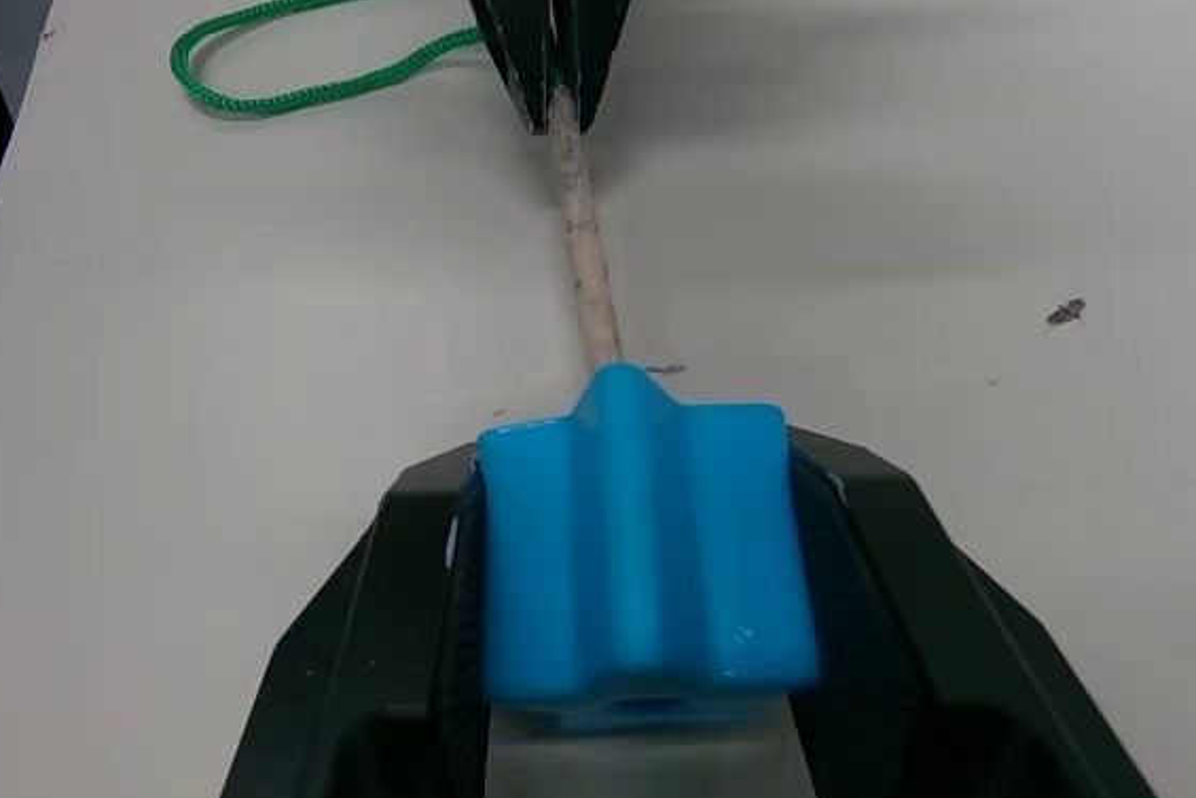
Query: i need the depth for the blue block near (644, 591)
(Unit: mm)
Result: 70
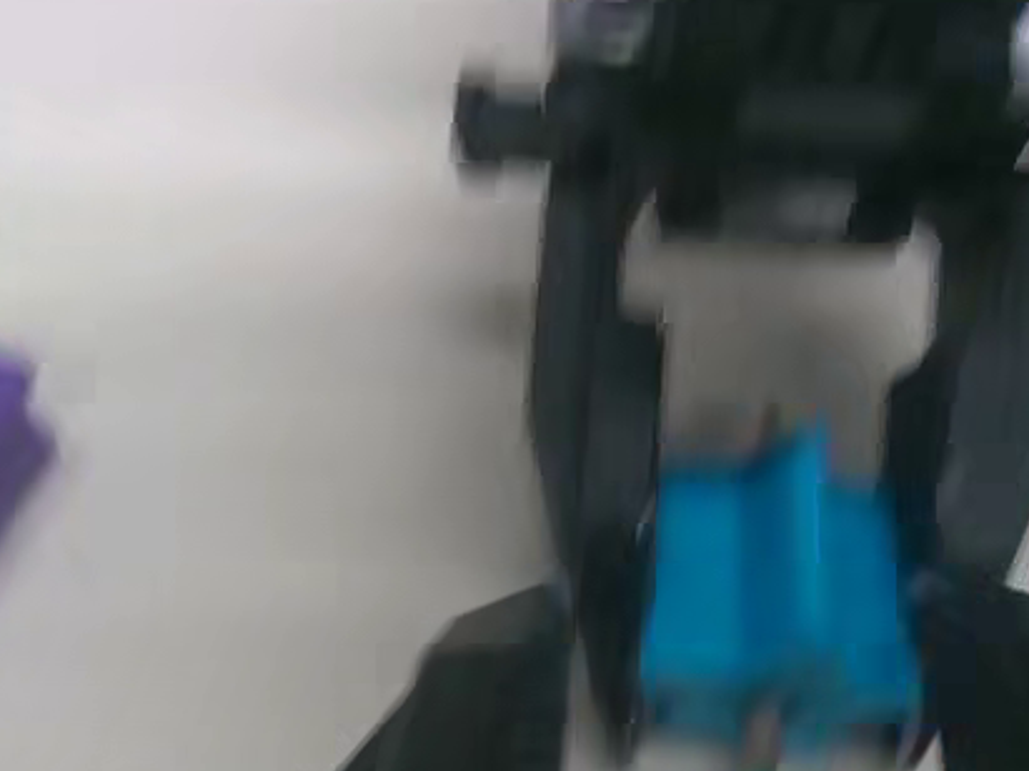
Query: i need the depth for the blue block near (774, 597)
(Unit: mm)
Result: 108
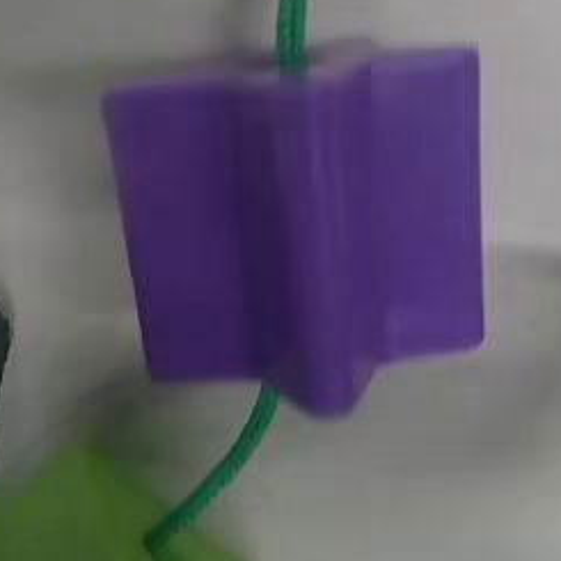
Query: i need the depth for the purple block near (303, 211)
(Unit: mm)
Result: 78
